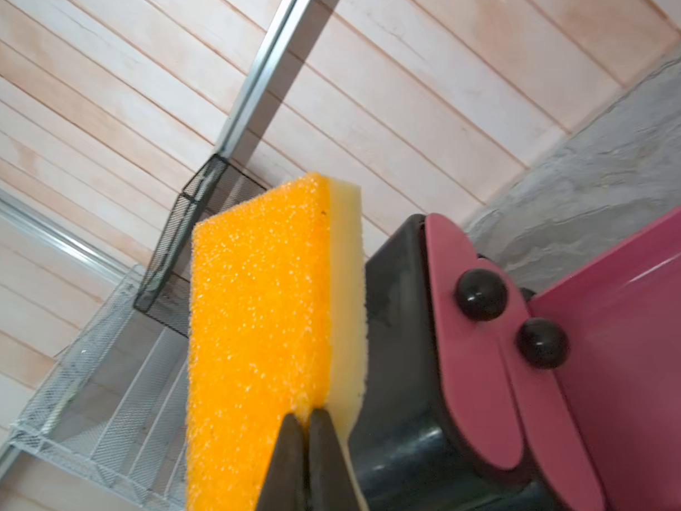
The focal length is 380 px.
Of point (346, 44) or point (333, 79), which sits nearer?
point (346, 44)

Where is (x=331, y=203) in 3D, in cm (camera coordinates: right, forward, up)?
(-0.3, 11.2, 1.5)

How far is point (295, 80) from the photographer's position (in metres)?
0.549

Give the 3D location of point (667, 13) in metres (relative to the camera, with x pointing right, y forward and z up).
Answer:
(0.355, 0.421, 0.248)

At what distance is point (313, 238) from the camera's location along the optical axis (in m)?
0.110

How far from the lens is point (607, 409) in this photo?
304mm

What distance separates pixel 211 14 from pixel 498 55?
1.317 feet

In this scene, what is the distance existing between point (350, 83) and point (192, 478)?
20.25 inches

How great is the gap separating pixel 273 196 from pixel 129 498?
2.314ft

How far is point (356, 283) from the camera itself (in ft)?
0.369

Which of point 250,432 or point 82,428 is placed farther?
point 82,428

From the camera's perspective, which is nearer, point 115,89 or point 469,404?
point 469,404

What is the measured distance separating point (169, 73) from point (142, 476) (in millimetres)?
632

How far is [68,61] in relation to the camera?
23.03 inches

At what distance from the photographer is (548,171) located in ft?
1.657

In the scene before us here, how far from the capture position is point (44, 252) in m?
0.797

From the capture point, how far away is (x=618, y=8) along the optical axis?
426mm

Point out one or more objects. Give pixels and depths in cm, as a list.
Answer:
- orange sponge (252,331): 11.9 cm
